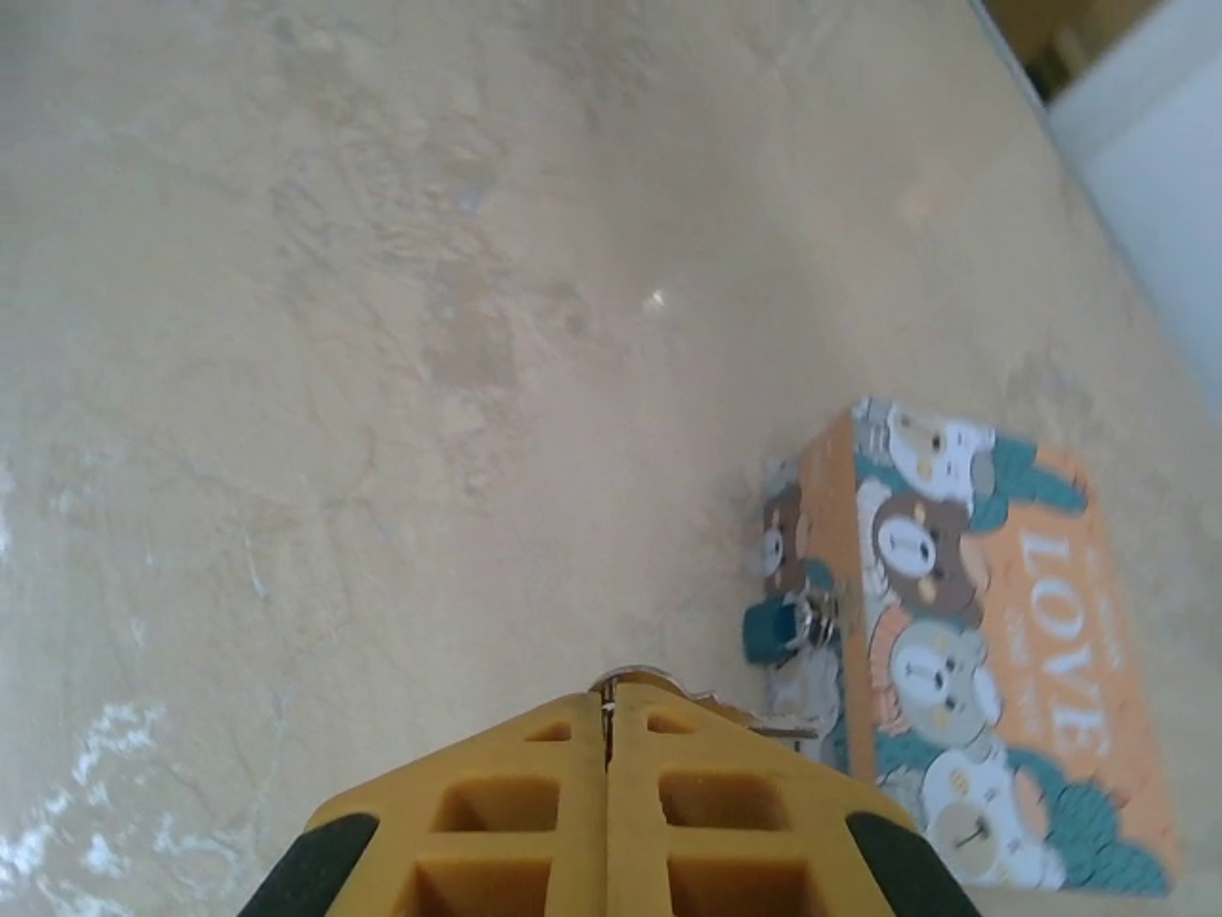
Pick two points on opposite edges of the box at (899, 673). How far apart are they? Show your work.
Real size ~ 14.9 cm
Edge pixels: (772, 703), (1125, 620)
Size in the image = sqrt((1125 - 772)**2 + (703 - 620)**2) = 363 px
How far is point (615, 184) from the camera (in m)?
0.410
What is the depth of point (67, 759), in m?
0.231
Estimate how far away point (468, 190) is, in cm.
37.4
